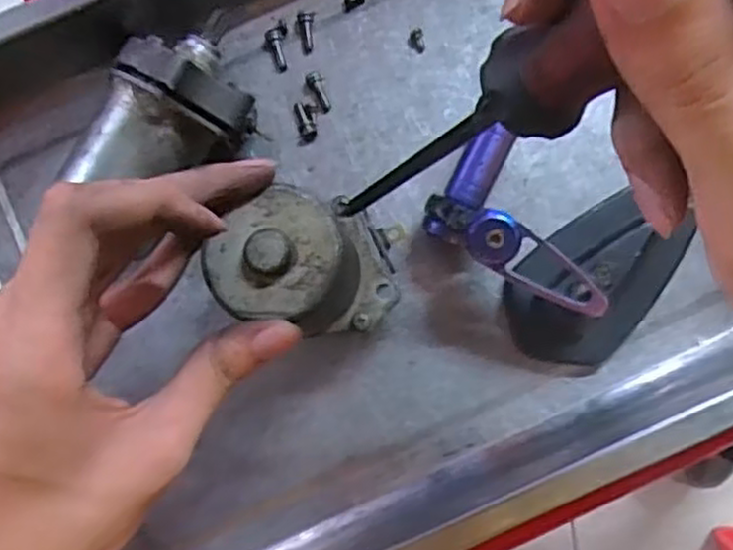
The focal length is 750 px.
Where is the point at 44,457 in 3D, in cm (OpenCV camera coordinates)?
(-8.9, 5.0, 20.8)

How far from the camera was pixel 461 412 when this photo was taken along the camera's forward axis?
0.35m

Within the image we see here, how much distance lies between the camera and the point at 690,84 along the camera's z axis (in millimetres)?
114

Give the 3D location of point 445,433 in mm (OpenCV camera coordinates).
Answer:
(37, 75, 352)

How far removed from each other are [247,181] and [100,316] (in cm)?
6.6

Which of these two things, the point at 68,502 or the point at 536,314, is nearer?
the point at 68,502

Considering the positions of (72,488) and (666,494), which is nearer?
(72,488)

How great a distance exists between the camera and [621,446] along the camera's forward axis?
300 millimetres

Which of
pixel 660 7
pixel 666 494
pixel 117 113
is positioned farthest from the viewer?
pixel 666 494

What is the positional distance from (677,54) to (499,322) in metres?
0.25

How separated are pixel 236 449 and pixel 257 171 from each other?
16.3cm

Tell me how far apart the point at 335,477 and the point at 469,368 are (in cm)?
8.1

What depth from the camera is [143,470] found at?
0.751ft

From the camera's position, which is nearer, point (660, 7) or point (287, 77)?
point (660, 7)

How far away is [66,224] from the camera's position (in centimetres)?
19.8

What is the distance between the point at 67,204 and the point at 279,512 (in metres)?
0.20

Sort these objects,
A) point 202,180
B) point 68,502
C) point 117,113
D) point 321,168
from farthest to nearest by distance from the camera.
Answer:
point 321,168 > point 117,113 > point 202,180 > point 68,502

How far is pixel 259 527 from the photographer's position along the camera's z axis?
348 mm

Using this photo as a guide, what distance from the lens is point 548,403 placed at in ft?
1.14

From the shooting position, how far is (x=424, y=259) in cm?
35.6

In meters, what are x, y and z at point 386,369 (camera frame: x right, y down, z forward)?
(0.009, 0.045, 0.357)

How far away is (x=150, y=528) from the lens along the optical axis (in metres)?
0.35

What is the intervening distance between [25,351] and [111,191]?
4.8 cm
